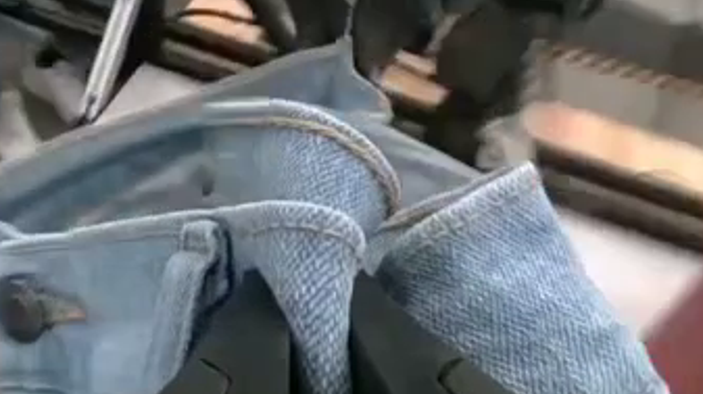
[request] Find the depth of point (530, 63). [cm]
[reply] 65.5 centimeters
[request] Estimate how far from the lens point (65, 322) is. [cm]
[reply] 12.6 centimeters
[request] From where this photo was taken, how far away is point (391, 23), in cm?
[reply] 27.5 centimeters
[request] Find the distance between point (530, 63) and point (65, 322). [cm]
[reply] 59.1 centimeters
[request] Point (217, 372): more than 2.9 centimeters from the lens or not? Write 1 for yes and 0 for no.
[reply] 1
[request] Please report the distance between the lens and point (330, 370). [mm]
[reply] 86 millimeters
